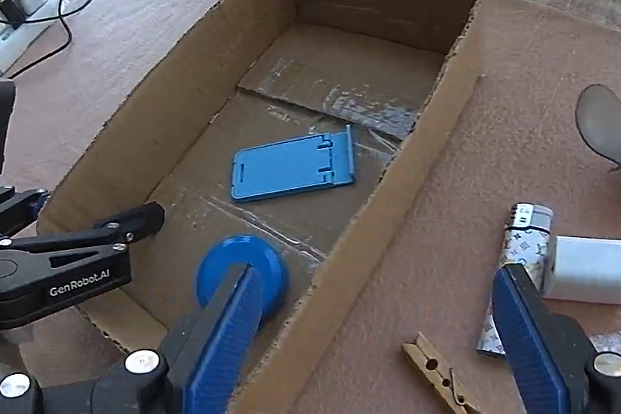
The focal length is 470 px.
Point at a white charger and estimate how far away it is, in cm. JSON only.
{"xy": [599, 266], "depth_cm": 18.4}
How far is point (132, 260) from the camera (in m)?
0.257
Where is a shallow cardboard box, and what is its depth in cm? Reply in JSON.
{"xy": [433, 111], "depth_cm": 22.1}
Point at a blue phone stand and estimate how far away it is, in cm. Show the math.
Pixel: (295, 165)
Edge pixels: (232, 174), (355, 154)
Size in pixels = √((355 - 232)² + (174 - 154)²) = 125 px
Physical size ≈ 7.7 cm
Depth = focal length × physical size / size in pixels = 470 × 7.7 / 125 = 29.0 cm
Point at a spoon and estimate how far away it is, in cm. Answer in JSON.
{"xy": [602, 121], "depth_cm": 22.2}
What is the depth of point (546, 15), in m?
0.327
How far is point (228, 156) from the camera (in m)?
0.291
